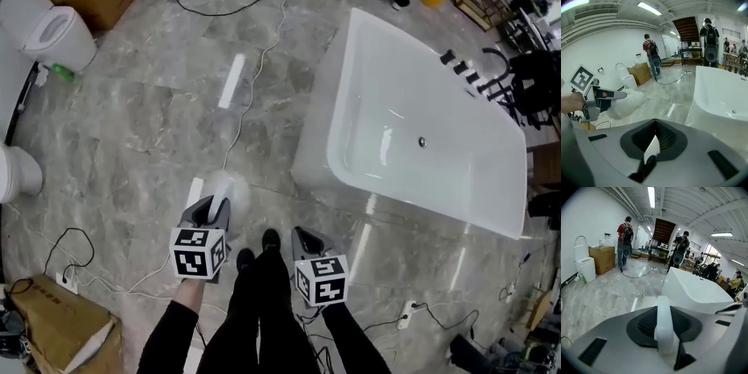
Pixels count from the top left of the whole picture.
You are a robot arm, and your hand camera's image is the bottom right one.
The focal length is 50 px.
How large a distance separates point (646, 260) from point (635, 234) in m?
2.595

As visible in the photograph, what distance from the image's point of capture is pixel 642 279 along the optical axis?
1.371 metres

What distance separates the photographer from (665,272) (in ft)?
6.824

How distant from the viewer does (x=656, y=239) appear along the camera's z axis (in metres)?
4.222

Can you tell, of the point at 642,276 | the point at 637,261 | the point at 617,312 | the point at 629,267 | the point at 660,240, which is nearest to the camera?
the point at 617,312

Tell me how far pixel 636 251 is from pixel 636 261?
5.414 ft

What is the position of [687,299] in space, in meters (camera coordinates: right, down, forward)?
(0.234, 0.139, 0.346)

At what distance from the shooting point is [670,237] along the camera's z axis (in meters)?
3.443

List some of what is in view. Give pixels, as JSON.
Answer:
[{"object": "bathtub", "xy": [690, 290]}]

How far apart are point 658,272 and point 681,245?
3.961 feet

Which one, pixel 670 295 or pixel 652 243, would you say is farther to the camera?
pixel 652 243

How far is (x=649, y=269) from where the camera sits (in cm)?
203.5

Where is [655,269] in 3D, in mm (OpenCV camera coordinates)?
(46, -438, 2139)

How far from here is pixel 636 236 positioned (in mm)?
3662

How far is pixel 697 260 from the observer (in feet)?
9.836

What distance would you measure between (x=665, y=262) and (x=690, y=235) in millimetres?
2298

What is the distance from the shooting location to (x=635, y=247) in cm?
426.9

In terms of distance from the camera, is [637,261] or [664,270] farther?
[637,261]
